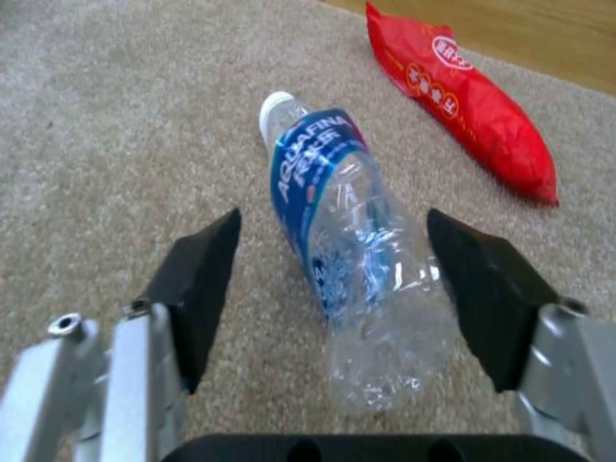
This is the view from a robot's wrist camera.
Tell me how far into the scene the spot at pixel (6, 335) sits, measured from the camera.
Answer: 0.13 metres
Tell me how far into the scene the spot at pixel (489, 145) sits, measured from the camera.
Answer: 0.23 metres
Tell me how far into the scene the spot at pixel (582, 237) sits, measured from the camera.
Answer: 0.22 metres
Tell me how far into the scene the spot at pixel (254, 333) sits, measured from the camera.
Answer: 0.15 metres
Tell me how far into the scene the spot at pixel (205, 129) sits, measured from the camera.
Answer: 0.23 metres
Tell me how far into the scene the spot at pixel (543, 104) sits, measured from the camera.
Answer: 0.33 metres
